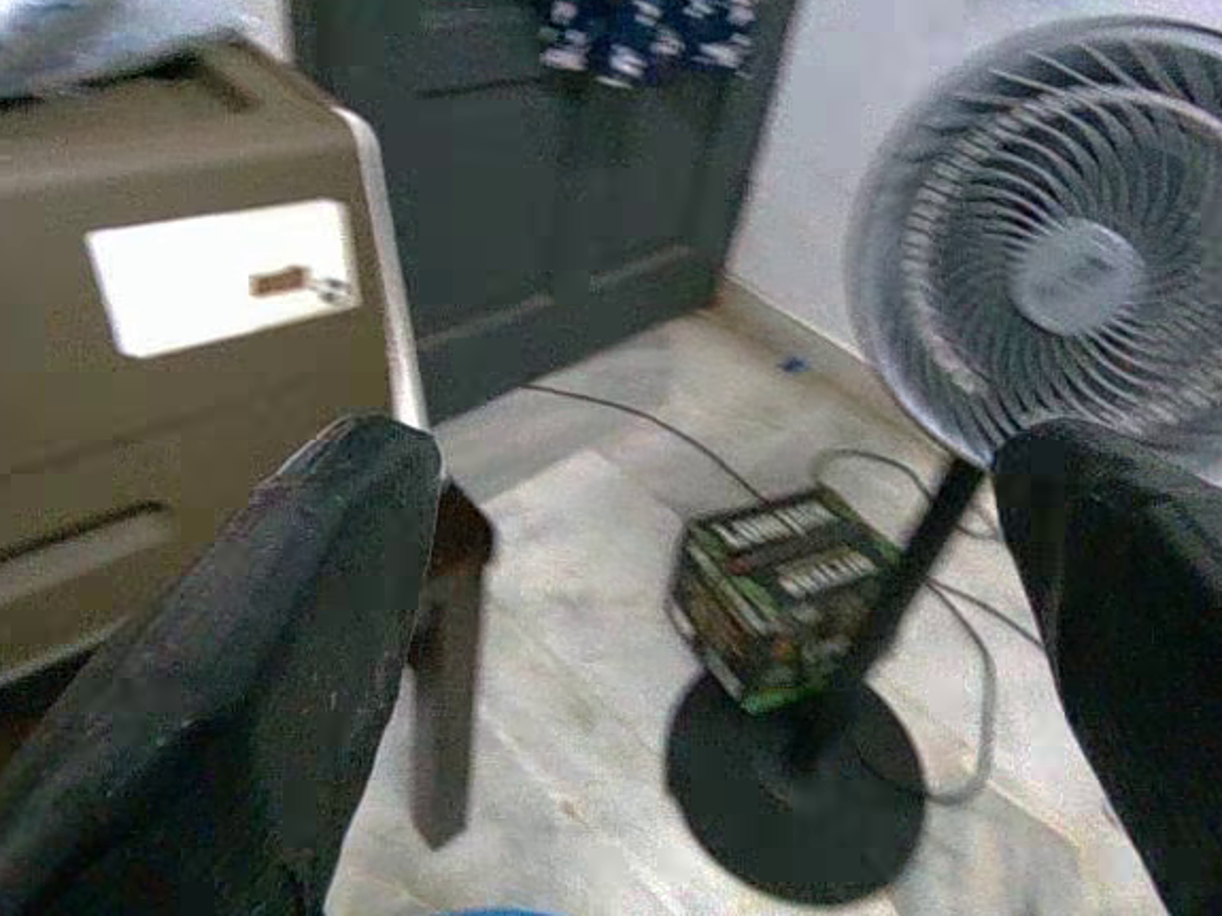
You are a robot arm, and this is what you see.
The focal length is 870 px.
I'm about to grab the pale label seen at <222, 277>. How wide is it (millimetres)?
51 millimetres.
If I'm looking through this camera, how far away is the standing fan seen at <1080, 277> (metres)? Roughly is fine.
0.46 metres.
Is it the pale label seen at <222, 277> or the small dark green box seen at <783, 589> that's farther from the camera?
The small dark green box.
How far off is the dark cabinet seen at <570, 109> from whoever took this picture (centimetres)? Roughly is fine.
112 centimetres.
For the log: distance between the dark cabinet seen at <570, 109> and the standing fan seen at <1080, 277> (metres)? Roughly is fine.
0.81 metres.
